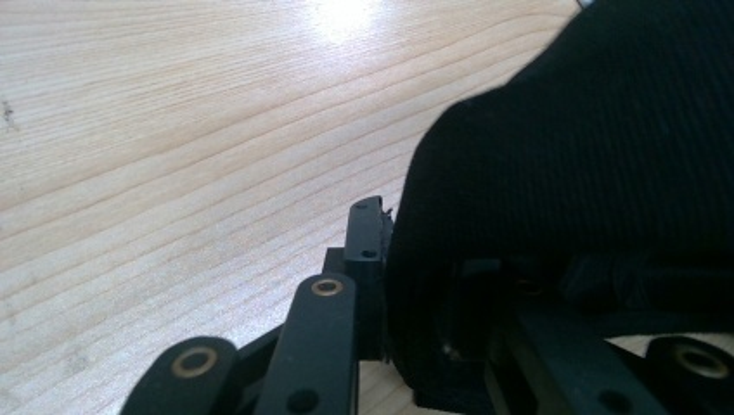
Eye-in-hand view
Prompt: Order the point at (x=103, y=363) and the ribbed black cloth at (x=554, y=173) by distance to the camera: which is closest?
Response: Looks like the ribbed black cloth at (x=554, y=173).

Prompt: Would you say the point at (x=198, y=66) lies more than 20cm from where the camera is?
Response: Nope.

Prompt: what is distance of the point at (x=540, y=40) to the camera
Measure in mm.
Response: Somewhere near 213mm.

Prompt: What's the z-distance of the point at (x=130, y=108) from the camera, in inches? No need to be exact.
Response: About 6in.

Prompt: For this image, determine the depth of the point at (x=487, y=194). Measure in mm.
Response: Estimated at 62mm.

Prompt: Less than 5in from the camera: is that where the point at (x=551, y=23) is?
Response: Nope.

